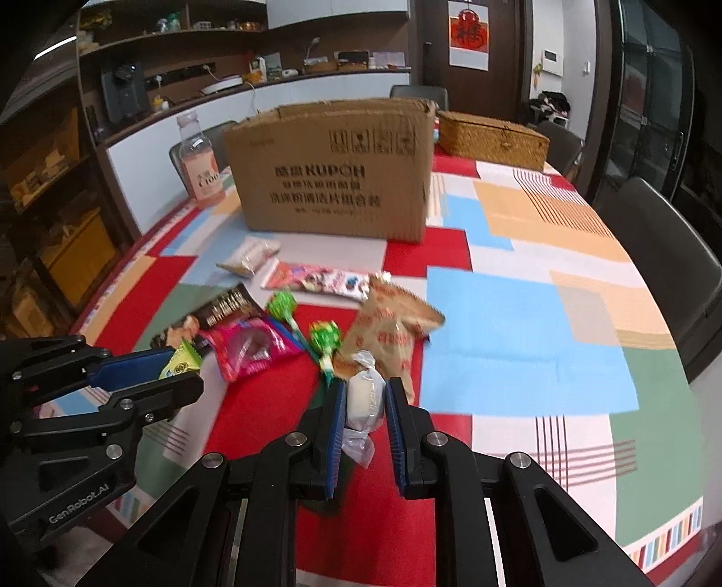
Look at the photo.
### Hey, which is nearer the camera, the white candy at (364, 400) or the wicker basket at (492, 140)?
white candy

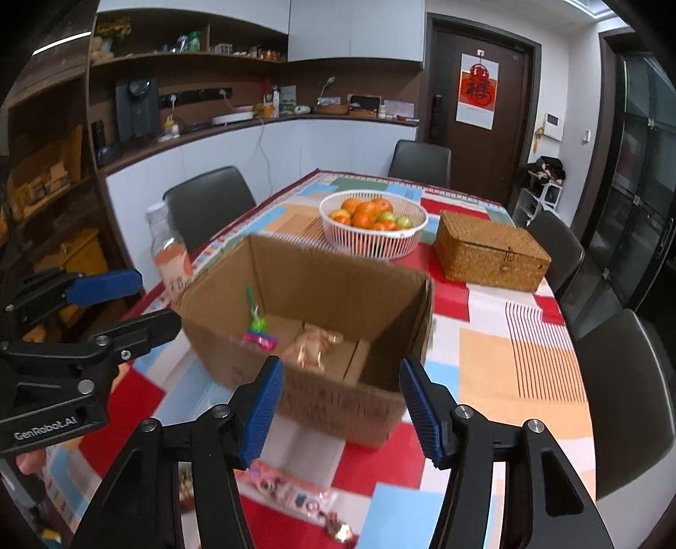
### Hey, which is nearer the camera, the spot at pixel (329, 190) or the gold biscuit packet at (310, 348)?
gold biscuit packet at (310, 348)

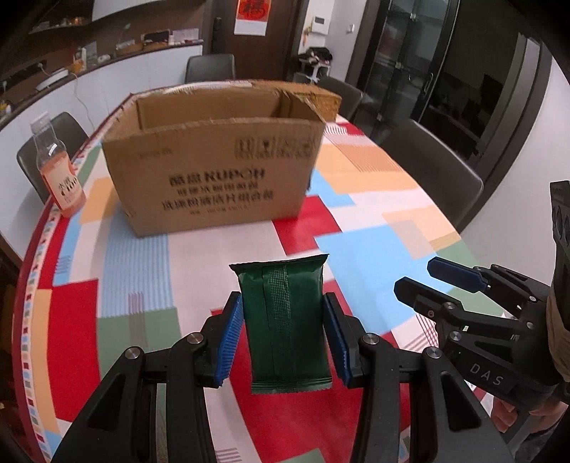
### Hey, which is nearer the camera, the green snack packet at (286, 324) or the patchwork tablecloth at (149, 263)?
green snack packet

